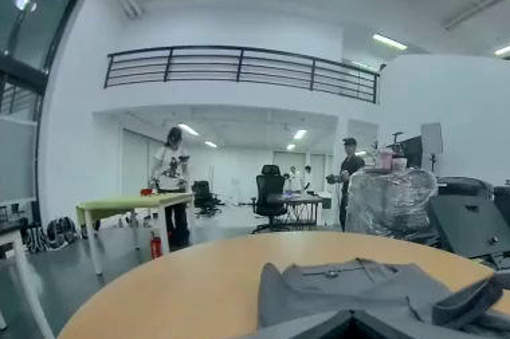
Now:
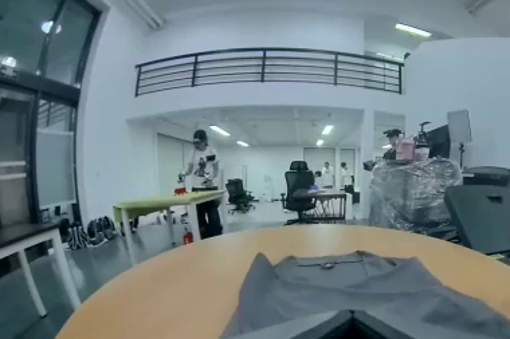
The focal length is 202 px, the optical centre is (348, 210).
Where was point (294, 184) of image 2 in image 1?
[265, 188]
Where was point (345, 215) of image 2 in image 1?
[317, 220]
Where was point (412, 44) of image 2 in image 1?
[389, 56]
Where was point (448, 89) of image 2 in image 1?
[422, 101]
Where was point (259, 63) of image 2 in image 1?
[236, 62]
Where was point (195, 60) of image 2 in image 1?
[170, 54]
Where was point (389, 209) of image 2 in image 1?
[368, 216]
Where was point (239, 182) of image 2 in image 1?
[205, 185]
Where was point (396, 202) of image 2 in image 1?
[375, 210]
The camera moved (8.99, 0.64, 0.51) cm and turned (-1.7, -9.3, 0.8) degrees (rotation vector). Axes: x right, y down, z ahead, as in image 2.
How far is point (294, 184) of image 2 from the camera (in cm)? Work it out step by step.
In image 1: (265, 188)
Lens distortion: small
Without the rotation = (265, 188) rotated by (1.7, 9.3, -0.8) degrees = (301, 184)
Shift in x = 301 - 294 = 7 px, too small to triangulate
Depth ≈ 358.7 cm
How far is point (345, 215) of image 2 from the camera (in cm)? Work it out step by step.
In image 1: (317, 220)
Lens distortion: small
Without the rotation = (317, 220) rotated by (1.7, 9.3, -0.8) degrees = (350, 214)
Shift in x = 350 - 345 = 5 px, too small to triangulate
Depth ≈ 452.2 cm
